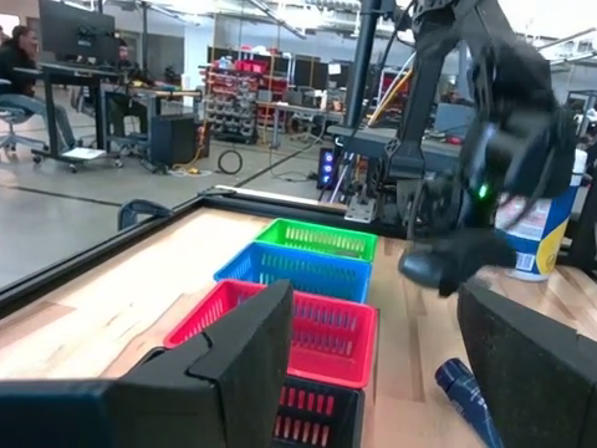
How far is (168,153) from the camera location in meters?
3.217

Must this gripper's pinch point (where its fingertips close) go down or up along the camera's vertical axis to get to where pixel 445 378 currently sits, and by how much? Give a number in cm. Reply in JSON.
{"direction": "down", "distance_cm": 11.0}

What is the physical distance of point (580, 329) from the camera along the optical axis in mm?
433

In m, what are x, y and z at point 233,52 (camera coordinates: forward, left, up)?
(3.912, 0.610, 1.625)

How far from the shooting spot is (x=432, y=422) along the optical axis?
289 mm

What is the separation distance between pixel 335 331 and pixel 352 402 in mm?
111

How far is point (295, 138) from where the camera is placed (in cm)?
399.2

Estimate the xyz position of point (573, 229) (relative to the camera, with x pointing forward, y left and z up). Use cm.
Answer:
(61.1, -45.0, -0.9)

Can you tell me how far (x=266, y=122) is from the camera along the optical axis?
13.191ft

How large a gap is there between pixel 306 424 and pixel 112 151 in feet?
11.447

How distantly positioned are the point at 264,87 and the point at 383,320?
3754 mm

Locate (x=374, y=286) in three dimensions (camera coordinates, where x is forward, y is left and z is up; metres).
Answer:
(0.485, -0.094, -0.077)

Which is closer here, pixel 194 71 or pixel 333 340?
pixel 333 340

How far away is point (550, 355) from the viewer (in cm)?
6.3

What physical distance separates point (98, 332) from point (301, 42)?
3.888 metres

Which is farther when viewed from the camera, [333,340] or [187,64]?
[187,64]

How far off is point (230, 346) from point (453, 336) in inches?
14.94

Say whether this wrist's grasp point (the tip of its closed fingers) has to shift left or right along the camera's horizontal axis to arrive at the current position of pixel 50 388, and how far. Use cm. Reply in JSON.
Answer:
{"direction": "left", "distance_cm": 4.3}

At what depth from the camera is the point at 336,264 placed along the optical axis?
1.366 ft

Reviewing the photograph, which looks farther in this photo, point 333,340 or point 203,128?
point 203,128

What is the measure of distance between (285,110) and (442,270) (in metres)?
3.621

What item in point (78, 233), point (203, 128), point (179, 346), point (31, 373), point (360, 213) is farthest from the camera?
point (203, 128)

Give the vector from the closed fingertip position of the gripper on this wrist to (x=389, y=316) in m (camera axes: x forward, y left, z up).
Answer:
(0.315, -0.077, -0.079)

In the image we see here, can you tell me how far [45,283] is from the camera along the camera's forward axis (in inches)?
16.86

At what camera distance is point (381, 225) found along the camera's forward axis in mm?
693

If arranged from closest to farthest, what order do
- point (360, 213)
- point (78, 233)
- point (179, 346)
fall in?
1. point (179, 346)
2. point (360, 213)
3. point (78, 233)

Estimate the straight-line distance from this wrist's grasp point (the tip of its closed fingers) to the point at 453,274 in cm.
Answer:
26.4
